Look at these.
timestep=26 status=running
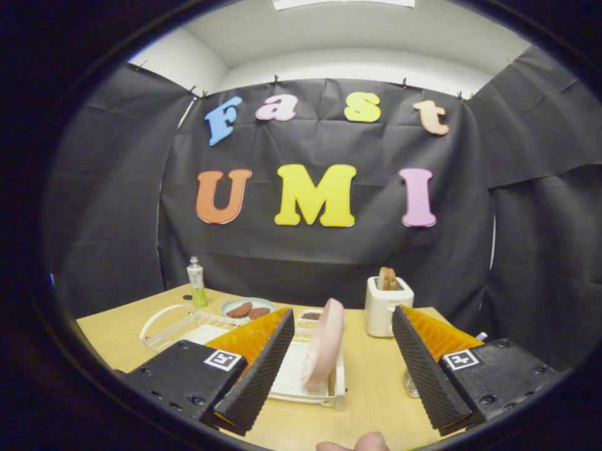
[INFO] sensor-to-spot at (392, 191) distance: 78.4 cm
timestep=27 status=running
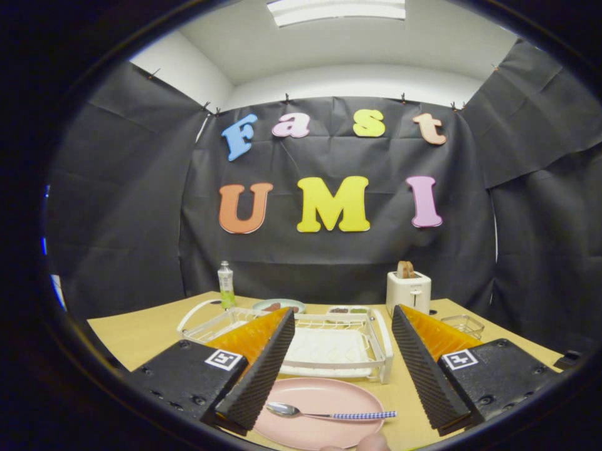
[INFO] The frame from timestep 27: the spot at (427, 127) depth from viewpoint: 90.1 cm
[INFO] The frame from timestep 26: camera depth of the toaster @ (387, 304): 45.5 cm
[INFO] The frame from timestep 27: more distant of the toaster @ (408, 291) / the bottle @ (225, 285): the bottle
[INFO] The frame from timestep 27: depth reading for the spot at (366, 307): 66.0 cm
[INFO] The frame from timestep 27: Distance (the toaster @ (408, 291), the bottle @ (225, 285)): 61.3 cm
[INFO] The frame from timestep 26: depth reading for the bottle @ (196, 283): 61.3 cm
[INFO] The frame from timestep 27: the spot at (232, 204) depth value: 102.3 cm
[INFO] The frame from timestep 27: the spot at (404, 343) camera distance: 8.9 cm
